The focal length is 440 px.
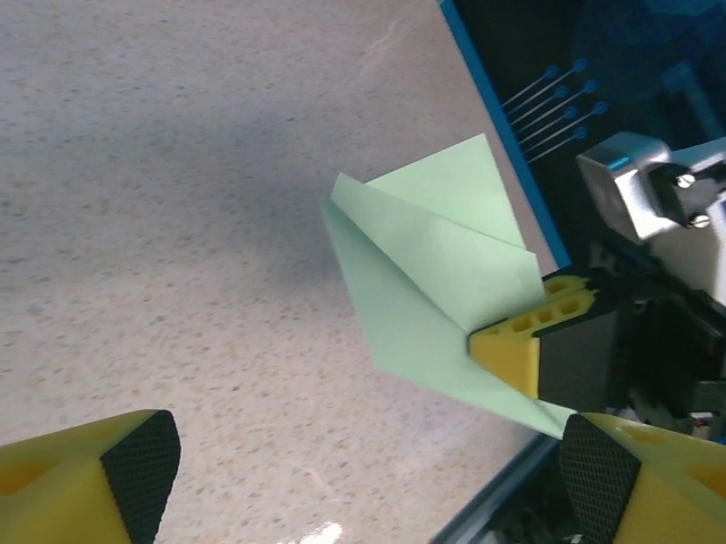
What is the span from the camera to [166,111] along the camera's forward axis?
1.207ft

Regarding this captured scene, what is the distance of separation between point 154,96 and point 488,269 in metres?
0.314

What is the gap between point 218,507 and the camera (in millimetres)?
295

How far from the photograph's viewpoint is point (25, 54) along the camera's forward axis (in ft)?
1.033

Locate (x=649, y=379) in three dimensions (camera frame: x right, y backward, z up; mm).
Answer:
(134, -204, -50)

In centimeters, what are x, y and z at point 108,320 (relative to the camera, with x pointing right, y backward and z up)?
(-17.0, -29.2, -3.3)

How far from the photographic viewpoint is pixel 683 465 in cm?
6.7

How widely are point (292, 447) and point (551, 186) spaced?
619 mm

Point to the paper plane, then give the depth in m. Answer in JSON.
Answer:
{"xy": [431, 283], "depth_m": 0.217}

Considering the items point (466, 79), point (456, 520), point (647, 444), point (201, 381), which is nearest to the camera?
point (647, 444)

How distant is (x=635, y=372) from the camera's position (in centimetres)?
20.8

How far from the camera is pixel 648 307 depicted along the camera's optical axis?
19.4 cm

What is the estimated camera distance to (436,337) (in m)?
0.235

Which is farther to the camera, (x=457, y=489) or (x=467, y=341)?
(x=457, y=489)

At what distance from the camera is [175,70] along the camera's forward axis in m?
0.386

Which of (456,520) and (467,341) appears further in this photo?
(456,520)

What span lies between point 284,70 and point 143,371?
1.101 ft

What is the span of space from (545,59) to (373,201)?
66.3cm
